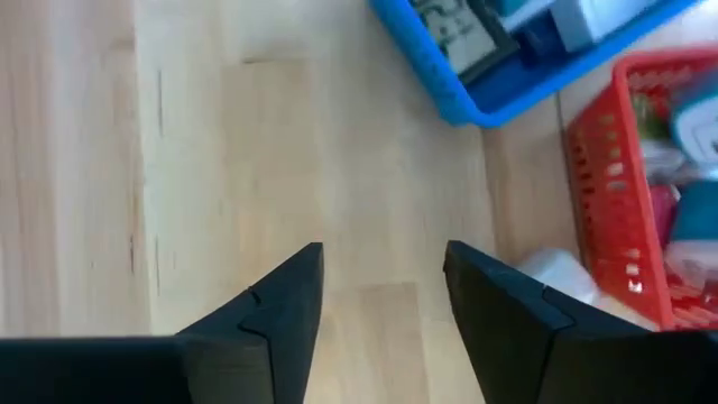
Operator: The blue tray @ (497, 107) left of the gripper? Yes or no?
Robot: No
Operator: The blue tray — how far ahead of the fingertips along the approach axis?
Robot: 0.049 m
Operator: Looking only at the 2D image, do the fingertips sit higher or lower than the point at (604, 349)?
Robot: Higher
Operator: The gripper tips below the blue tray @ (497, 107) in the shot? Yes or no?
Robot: Yes
